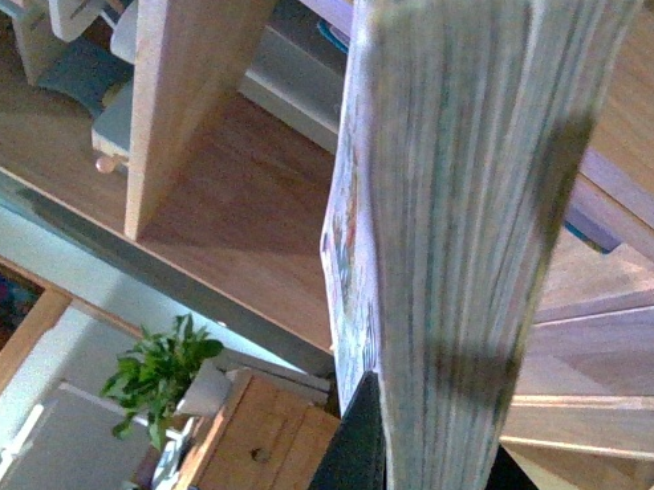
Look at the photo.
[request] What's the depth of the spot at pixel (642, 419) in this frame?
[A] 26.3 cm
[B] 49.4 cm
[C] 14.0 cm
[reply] [B]
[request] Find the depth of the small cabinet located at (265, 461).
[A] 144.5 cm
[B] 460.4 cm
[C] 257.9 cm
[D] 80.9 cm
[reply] [A]
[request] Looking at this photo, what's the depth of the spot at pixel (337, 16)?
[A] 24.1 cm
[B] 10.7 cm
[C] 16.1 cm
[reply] [A]
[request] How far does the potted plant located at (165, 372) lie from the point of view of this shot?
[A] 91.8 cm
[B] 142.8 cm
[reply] [B]
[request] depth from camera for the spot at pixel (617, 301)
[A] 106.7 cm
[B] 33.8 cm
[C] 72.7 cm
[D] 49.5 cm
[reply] [B]
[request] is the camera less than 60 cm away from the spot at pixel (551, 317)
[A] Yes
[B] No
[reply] [A]
